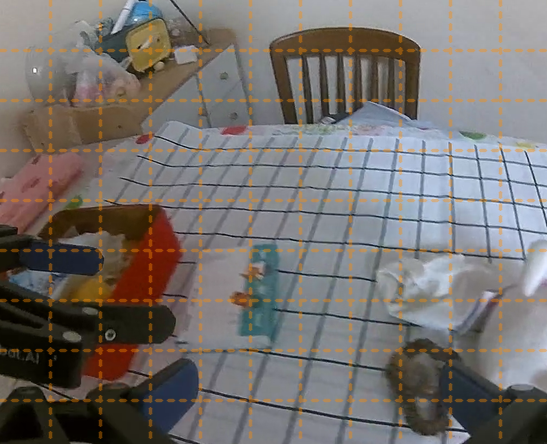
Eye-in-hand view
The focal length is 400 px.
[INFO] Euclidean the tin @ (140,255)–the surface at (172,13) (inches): 41.7
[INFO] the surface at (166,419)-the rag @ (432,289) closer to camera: surface at (166,419)
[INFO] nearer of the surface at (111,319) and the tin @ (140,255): surface at (111,319)
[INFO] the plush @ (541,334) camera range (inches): 8.0
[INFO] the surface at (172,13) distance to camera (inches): 45.1
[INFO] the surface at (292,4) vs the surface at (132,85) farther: surface at (292,4)
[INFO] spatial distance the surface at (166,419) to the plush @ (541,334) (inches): 8.8
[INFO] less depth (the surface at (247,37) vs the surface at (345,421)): surface at (345,421)
